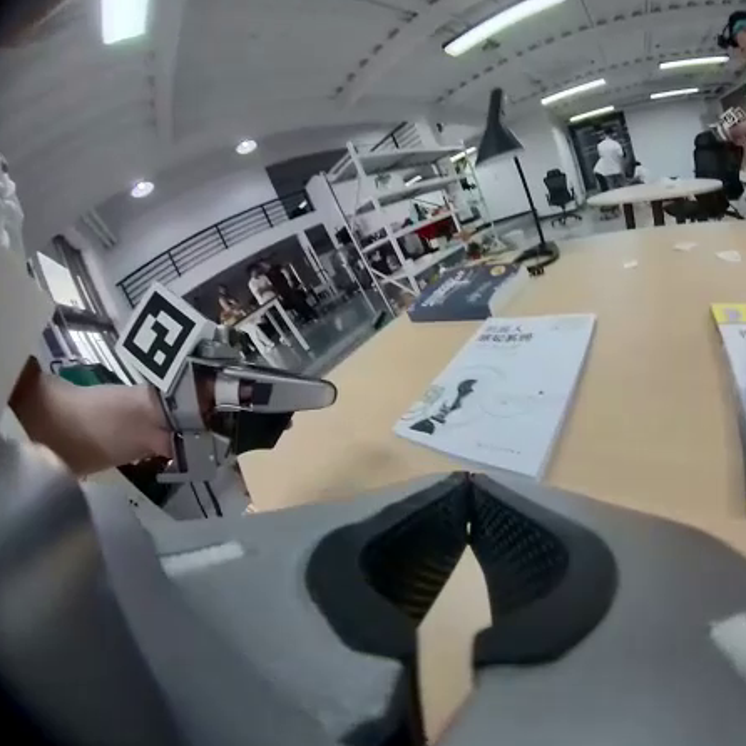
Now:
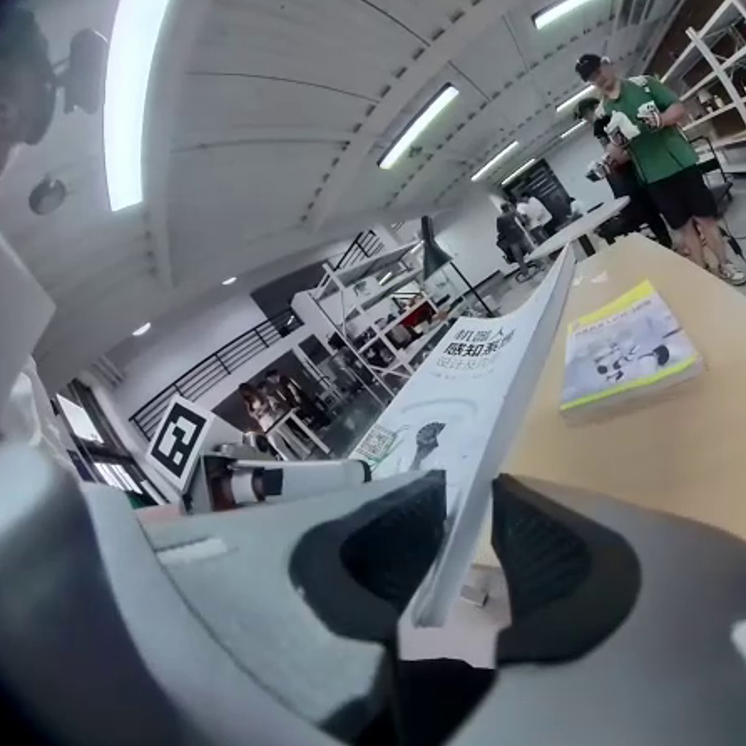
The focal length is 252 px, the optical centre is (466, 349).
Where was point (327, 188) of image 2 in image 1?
[374, 61]
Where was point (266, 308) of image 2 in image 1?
[279, 186]
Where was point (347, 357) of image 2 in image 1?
[350, 254]
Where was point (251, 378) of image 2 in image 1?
[248, 257]
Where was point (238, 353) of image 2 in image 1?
[239, 228]
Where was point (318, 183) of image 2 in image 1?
[366, 53]
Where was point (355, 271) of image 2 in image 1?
[381, 160]
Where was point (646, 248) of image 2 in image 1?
out of view
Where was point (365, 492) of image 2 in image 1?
on the gripper
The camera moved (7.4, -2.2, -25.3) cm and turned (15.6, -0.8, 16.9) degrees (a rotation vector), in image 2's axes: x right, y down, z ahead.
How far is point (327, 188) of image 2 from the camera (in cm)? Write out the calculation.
In image 1: (374, 61)
Lens distortion: too large to triangulate
Depth ≈ 246.5 cm
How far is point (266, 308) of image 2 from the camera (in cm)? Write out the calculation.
In image 1: (279, 186)
Lens distortion: too large to triangulate
Depth ≈ 704.0 cm
